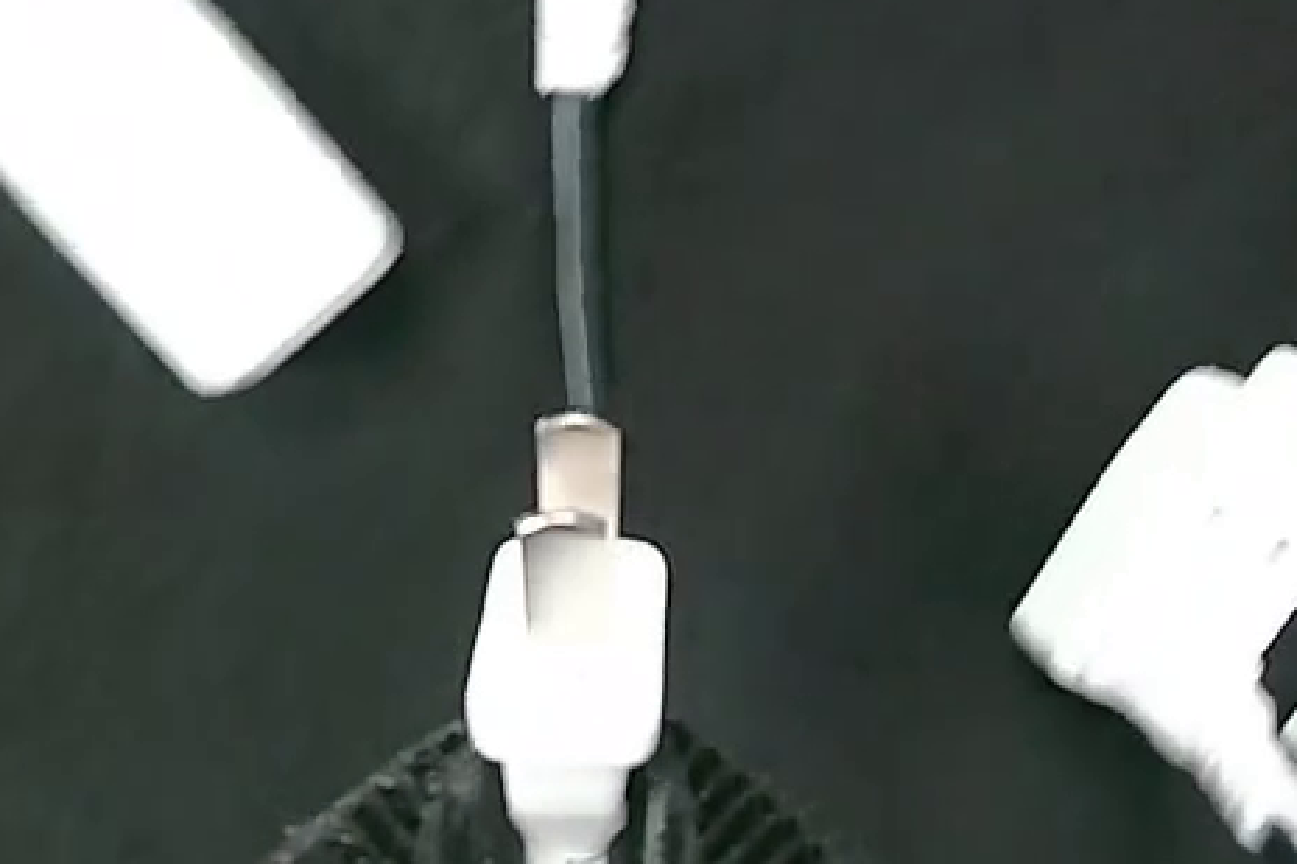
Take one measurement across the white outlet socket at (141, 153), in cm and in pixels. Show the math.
Real size: about 3.4 cm
Endpoints: (49, 238), (254, 51)
Size in pixels = sqrt((254 - 49)^2 + (238 - 51)^2) = 277 px
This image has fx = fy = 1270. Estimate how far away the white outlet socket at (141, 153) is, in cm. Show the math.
Depth = focal length * real size / size in pixels = 1270 * 3.4 / 277 = 15.6 cm
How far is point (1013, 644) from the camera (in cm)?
20.9
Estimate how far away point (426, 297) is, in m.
0.18
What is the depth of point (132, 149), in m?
0.15
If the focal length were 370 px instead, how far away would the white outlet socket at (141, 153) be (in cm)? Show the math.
Depth = focal length * real size / size in pixels = 370 * 3.4 / 277 = 4.5 cm
